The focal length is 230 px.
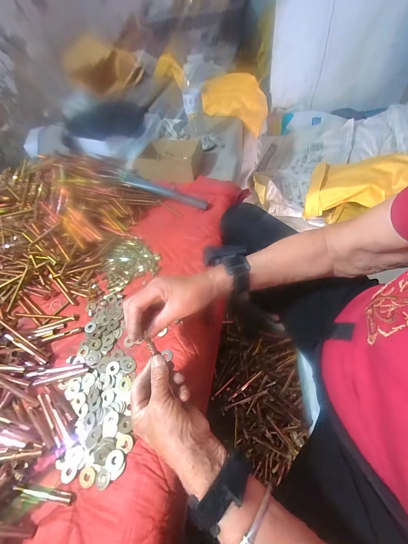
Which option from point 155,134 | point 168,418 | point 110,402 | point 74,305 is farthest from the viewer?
point 155,134

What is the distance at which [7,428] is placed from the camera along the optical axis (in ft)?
1.04

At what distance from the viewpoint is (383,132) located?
1.27m

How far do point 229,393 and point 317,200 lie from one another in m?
0.92

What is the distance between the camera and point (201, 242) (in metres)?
0.52

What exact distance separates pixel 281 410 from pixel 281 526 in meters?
0.37

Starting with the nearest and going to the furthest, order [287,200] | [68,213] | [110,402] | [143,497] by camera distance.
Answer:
[143,497]
[110,402]
[68,213]
[287,200]

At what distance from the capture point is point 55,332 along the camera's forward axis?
1.407 feet

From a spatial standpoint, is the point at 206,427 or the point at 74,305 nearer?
the point at 206,427

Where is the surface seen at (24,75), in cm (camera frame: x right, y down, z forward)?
(-79.4, -86.9, 100.7)

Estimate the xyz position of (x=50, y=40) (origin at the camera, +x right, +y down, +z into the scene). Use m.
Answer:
(-0.804, -1.213, 1.194)

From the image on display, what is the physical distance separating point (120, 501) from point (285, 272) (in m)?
0.35

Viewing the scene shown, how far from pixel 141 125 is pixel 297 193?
2.872ft

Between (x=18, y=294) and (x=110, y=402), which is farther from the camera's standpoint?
(x=18, y=294)

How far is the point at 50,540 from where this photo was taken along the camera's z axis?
0.859 feet

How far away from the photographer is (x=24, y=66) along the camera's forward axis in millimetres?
1011

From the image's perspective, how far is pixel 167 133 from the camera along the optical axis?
2.624ft

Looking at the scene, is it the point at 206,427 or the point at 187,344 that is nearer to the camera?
the point at 206,427

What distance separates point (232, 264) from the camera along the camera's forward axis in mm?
332

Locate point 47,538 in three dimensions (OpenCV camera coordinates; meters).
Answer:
(-0.180, 0.307, 0.263)

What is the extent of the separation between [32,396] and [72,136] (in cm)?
87.4

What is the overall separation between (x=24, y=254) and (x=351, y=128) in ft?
5.35

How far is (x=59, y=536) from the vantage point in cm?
26.3
